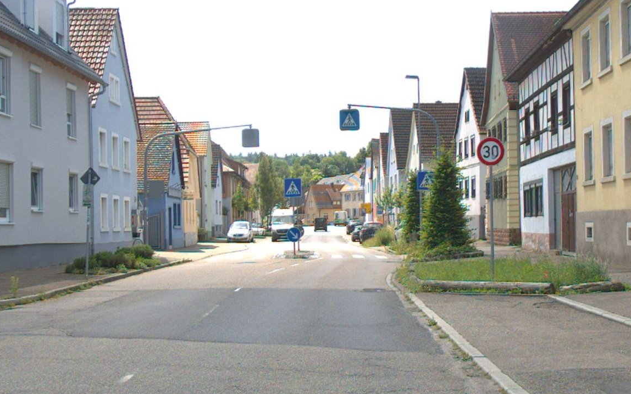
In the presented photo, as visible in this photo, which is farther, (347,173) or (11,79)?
(347,173)

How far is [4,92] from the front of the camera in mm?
26214

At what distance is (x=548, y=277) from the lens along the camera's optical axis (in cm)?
1731

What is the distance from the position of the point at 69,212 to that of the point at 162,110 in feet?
92.5

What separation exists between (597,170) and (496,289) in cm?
958

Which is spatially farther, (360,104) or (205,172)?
(205,172)

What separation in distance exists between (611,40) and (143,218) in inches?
955

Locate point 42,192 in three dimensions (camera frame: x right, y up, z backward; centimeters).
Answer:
(-880, 15, -2877)

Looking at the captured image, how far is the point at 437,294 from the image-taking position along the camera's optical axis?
60.3 feet

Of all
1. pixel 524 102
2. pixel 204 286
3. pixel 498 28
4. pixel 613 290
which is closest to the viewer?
pixel 613 290

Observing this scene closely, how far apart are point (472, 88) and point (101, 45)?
1041 inches

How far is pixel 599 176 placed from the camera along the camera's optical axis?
25628 mm

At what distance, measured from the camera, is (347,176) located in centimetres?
3733

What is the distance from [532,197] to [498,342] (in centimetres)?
2586

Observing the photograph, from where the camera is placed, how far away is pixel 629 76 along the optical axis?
22757mm

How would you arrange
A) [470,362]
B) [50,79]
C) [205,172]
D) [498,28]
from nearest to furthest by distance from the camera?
1. [470,362]
2. [50,79]
3. [498,28]
4. [205,172]

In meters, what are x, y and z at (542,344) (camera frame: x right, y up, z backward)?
(2.74, -1.69, -10.62)

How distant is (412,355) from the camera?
402 inches

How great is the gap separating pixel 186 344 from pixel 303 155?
26549mm

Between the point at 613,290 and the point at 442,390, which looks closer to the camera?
the point at 442,390

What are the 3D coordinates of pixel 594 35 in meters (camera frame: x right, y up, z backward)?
(8.16, 4.49, -25.92)

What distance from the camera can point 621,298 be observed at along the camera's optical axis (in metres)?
14.9

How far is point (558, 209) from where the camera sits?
105 ft
